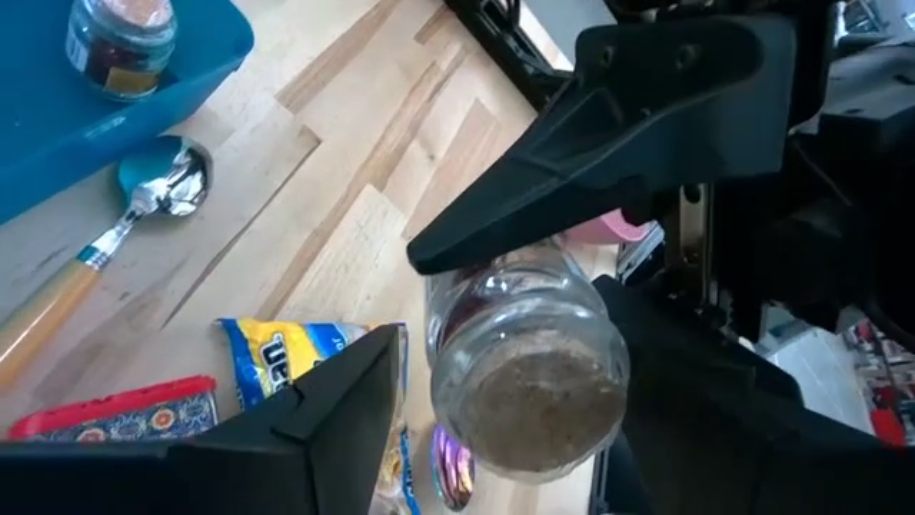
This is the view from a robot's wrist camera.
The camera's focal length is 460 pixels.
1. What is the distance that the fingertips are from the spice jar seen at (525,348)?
Approximately 31 millimeters.
